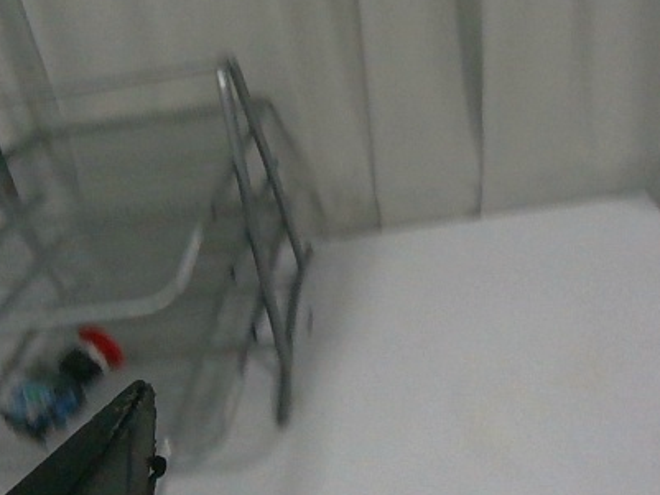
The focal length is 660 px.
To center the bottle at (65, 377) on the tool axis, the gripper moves 7.6 inches left and 9.0 inches down.
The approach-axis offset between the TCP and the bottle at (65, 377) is 9.9 inches.
